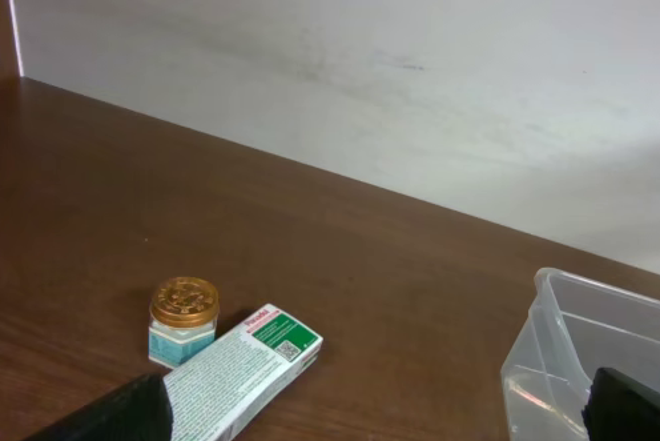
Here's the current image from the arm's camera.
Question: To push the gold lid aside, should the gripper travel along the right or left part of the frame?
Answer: Left.

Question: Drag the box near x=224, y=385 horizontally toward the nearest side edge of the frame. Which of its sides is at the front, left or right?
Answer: Left.

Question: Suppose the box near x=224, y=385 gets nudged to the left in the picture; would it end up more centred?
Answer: No.

